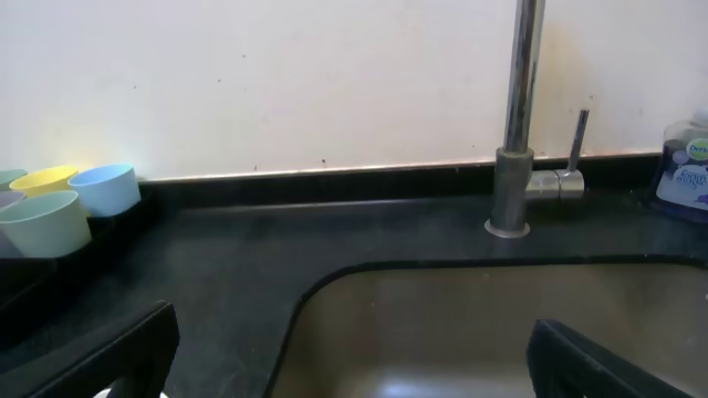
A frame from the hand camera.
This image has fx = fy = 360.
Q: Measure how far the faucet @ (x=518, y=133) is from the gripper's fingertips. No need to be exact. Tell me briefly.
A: Estimated at 327 mm.
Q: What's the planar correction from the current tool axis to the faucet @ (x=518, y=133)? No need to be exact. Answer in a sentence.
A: It's 159 mm right and 33 mm down in the gripper's frame.
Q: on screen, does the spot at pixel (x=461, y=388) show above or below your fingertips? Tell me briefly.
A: In the 2D image, the spot at pixel (x=461, y=388) is below the fingertips.
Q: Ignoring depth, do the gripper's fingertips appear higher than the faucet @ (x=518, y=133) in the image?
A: No.
